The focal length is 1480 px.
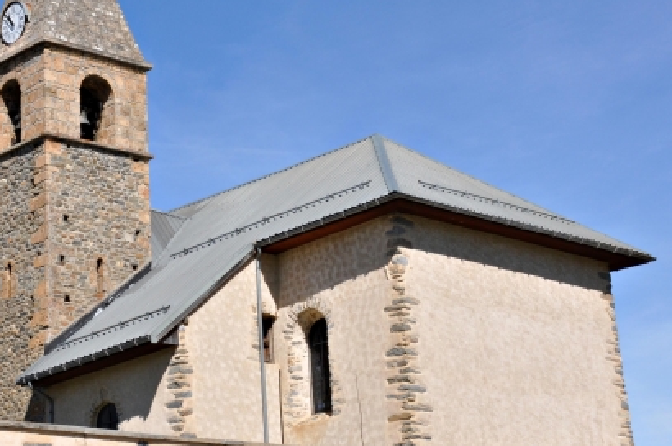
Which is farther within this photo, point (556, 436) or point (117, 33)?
point (117, 33)

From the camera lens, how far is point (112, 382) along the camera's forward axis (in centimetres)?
2760

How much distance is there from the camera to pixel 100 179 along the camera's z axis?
31.6 meters

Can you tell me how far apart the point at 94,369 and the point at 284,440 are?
12.6 ft

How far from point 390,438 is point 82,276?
829cm

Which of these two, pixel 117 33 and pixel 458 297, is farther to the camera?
pixel 117 33

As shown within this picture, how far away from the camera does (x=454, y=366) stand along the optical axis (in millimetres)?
26544

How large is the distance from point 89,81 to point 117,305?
225 inches

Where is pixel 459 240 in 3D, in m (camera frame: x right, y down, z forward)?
(2.27, 0.31, 27.49)

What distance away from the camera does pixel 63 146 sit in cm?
3115

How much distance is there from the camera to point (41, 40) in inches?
1241

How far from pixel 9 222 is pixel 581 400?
1245 cm

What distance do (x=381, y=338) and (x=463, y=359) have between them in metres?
1.63

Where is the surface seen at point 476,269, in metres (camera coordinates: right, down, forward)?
(2.58, 0.86, 27.66)

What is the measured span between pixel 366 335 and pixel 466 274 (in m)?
2.30

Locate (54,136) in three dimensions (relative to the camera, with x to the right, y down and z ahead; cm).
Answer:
(-592, -181, 3096)

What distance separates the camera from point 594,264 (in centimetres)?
3023

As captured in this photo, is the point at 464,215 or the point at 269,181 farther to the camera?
the point at 269,181

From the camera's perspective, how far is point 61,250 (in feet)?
99.7

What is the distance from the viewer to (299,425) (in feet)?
89.5

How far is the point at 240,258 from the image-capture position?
2787 cm
